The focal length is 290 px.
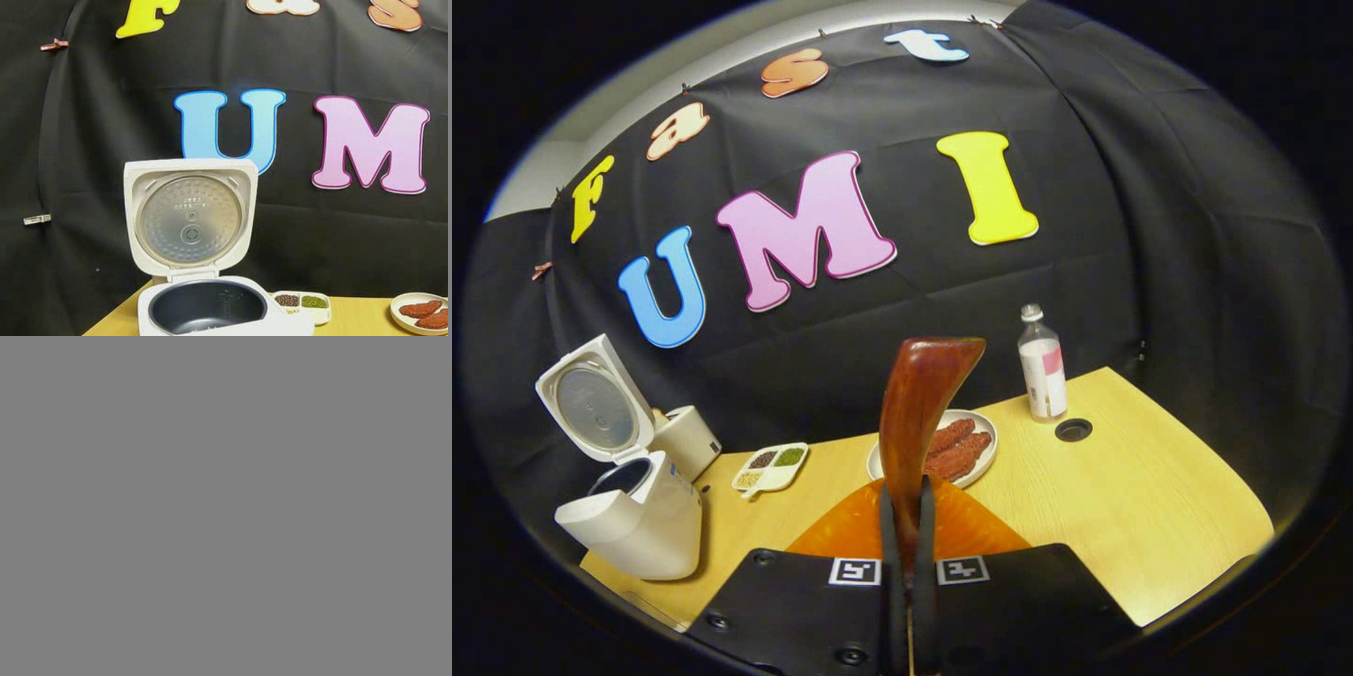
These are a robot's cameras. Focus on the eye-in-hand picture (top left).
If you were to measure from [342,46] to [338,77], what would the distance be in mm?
121

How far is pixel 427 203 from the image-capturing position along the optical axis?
0.698m

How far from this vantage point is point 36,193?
840 mm

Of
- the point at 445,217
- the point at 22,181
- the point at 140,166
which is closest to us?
the point at 140,166

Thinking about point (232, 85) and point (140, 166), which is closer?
point (140, 166)

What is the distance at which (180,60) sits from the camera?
84.2cm

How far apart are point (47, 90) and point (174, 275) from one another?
0.856 meters

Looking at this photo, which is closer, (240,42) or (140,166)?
(140,166)

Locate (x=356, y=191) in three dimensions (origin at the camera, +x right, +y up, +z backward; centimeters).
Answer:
(37.1, -6.1, -75.3)

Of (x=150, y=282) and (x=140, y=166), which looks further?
(x=150, y=282)

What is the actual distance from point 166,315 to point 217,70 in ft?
2.422

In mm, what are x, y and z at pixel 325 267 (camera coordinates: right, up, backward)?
(301, -326, -765)

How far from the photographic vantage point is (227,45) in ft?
2.670

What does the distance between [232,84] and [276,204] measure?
16.35 inches

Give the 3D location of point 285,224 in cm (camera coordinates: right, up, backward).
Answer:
(17.2, -17.8, -78.8)

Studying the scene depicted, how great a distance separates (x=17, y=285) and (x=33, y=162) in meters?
0.470

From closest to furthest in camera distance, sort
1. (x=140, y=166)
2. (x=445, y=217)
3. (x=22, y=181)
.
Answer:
1. (x=140, y=166)
2. (x=445, y=217)
3. (x=22, y=181)

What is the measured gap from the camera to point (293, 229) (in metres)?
0.784

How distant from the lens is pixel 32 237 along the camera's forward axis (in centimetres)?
80.2

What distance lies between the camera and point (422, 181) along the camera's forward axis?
0.705 meters

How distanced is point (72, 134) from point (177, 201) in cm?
60.0

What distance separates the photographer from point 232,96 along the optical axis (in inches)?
32.19

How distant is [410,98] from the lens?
70.6 cm
